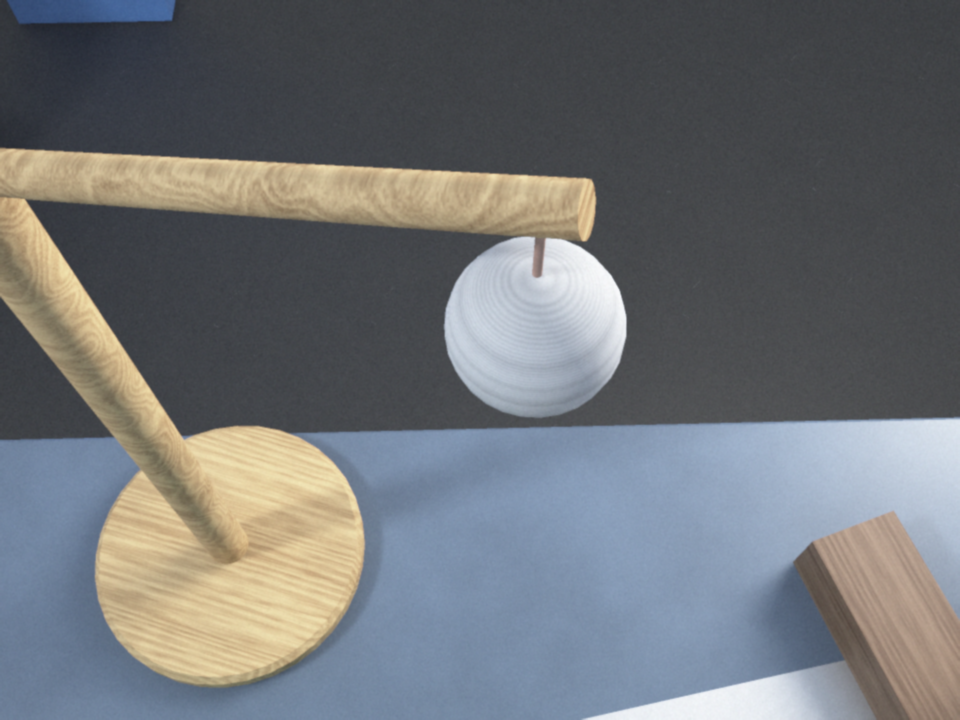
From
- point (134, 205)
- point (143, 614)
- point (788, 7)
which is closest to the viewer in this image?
point (134, 205)

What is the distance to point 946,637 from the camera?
1.455 feet

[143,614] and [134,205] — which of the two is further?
[143,614]

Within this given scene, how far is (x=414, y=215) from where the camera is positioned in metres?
0.184

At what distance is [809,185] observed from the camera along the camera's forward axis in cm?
162.0

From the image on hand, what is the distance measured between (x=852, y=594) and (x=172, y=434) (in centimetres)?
31.1

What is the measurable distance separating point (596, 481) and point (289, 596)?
0.548ft

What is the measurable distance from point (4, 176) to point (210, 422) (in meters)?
1.236

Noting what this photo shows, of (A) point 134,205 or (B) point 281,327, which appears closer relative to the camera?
(A) point 134,205

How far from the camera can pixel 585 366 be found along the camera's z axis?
0.201 metres

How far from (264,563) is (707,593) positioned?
0.220m

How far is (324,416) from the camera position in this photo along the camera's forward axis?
1.419m

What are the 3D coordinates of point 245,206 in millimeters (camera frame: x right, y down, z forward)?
(-47, -31, 198)

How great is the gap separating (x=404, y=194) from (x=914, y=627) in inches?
14.59

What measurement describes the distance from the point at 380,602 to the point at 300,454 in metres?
0.087

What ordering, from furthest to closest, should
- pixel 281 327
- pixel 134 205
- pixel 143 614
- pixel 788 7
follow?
pixel 788 7 > pixel 281 327 > pixel 143 614 > pixel 134 205

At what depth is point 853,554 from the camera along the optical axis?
46.2 centimetres

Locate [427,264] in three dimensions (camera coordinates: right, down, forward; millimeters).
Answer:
(-83, -151, 1545)

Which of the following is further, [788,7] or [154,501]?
[788,7]

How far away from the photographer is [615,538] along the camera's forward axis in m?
0.500

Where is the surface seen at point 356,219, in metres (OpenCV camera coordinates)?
(-0.024, -0.027, 0.190)

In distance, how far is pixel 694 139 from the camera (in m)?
1.667

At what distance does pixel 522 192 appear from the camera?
175 mm
